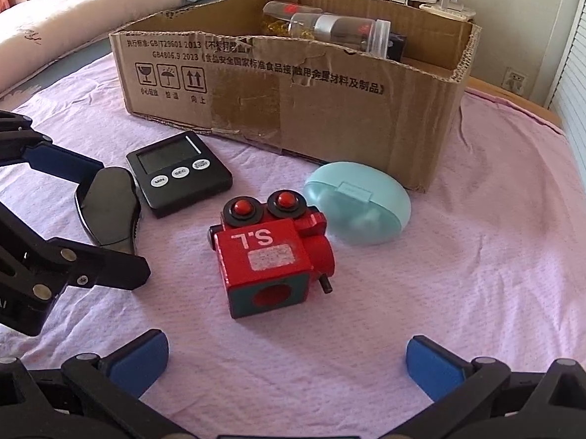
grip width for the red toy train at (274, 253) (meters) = 0.048
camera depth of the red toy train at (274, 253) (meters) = 0.151
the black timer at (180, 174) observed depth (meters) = 0.213
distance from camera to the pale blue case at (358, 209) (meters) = 0.184
